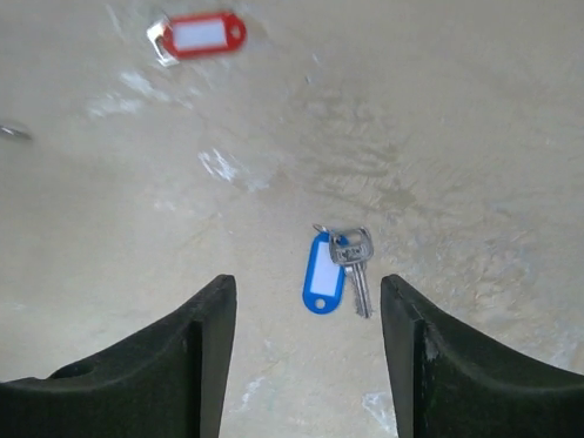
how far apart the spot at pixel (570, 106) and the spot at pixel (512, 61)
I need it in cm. 4.1
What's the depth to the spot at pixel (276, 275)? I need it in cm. 27.1
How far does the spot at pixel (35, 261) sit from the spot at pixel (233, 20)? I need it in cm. 18.8
